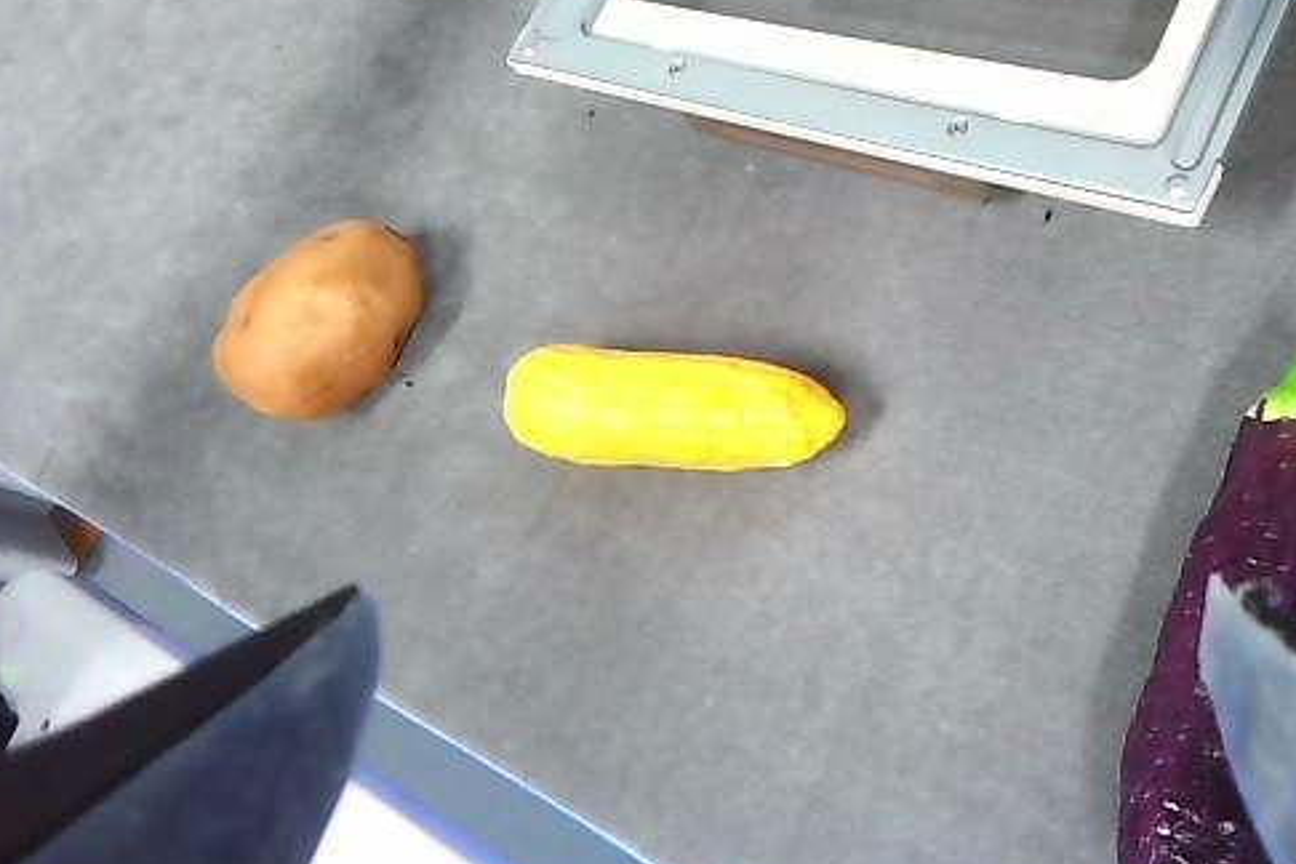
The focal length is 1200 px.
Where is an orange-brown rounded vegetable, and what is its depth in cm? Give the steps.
Location: (316, 332)
Opposite edges: (245, 399), (406, 239)
Apparent size = √((406 − 245)² + (399 − 239)²) = 227 px
Real size ≈ 9.2 cm
Depth = focal length × real size / apparent size = 1200 × 9.2 / 227 = 48.6 cm
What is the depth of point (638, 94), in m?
0.459
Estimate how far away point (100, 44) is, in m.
0.701
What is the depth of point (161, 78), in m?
0.665
